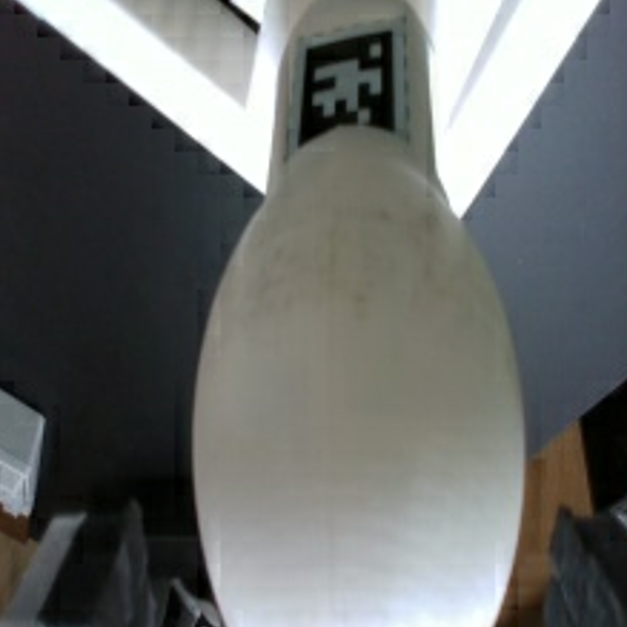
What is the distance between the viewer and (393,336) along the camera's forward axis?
0.215ft

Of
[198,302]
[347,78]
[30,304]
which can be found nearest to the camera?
[347,78]

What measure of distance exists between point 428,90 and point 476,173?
0.087 m

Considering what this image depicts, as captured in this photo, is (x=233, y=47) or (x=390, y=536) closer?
(x=390, y=536)

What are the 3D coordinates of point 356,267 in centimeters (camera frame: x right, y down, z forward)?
(0.6, -0.4, 6.8)

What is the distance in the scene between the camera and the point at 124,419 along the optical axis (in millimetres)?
381

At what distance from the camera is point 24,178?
0.874ft

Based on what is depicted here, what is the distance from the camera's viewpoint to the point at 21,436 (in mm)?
388

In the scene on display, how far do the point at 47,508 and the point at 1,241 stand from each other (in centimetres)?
26.0

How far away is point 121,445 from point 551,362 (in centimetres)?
34.2

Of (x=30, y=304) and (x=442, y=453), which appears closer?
(x=442, y=453)

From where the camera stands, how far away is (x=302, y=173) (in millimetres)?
81

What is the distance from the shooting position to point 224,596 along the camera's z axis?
0.074 metres

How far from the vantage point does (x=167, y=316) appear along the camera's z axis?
30.7cm

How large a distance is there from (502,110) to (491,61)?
1.3 cm

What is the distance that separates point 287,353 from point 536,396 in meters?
0.264

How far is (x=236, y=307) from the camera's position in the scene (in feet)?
0.247

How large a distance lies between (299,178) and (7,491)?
0.426 m

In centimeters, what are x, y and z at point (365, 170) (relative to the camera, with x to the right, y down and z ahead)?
(0.9, -1.4, 7.7)

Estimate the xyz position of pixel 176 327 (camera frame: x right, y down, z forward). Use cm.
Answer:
(-9.5, 0.6, 31.2)

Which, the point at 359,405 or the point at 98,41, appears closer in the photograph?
the point at 359,405

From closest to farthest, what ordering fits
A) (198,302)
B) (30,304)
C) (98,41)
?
1. (98,41)
2. (198,302)
3. (30,304)

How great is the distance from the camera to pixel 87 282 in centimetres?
30.2
